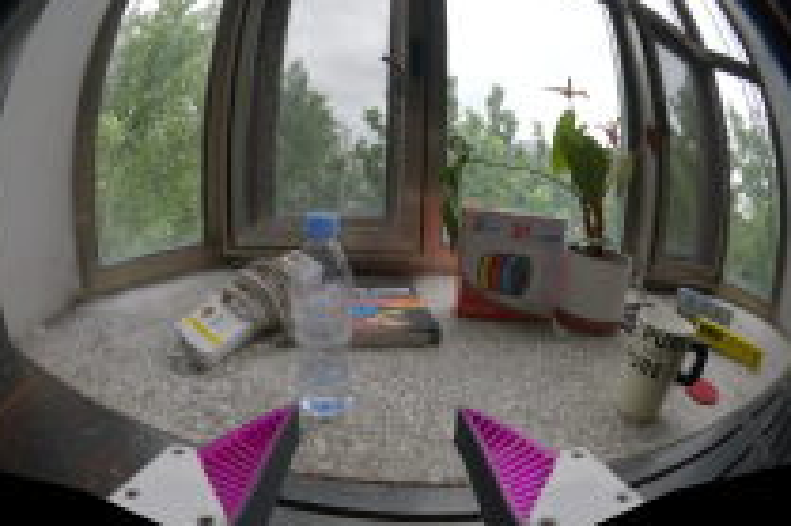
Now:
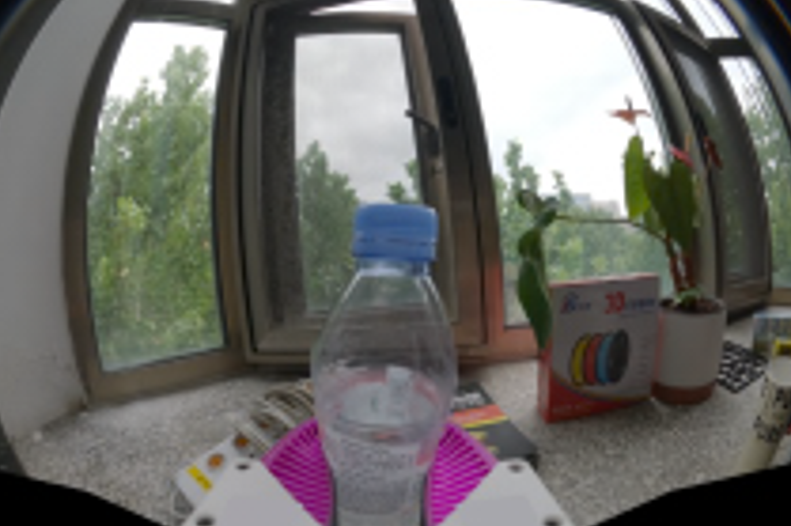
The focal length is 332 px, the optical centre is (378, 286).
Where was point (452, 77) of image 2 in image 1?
[425, 36]
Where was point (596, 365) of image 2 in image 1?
[500, 278]
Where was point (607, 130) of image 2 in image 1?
[564, 98]
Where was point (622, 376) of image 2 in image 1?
[524, 292]
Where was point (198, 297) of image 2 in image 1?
[186, 200]
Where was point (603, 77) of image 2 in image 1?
[573, 53]
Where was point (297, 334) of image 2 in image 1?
[267, 233]
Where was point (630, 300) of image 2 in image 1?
[535, 233]
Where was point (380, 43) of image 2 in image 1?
out of view
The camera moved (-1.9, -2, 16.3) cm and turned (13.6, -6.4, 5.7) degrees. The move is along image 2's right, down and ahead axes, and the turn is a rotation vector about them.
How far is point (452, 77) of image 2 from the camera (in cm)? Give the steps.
Same point in image 1: (425, 36)
Lens distortion: too large to triangulate
Estimated depth ≈ 61.5 cm
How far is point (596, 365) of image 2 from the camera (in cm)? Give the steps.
Same point in image 1: (500, 278)
Lens distortion: too large to triangulate
Estimated depth ≈ 39.9 cm
